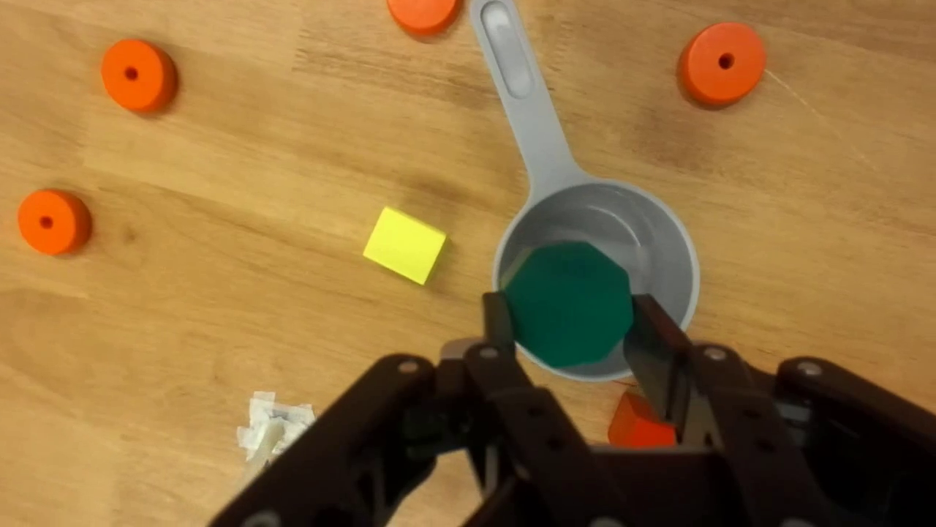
Please check if the yellow block near (x=404, y=244)'s width goes beyond 20 millimetres. Return a boolean.

True

Which of these two is further from the camera: the yellow block near (x=404, y=244), the grey cup? Reply in plain English.

The more distant is the yellow block.

The green octagonal block near (x=567, y=285) — how wide is it in reality? I need it in millimetres. No need to be exact. Reply in plain English.

My estimate is 37 millimetres.

Give me the depth of the green octagonal block near (x=567, y=285). I need it in millimetres. No need to be exact. Reply in plain English.

Estimated at 158 millimetres.

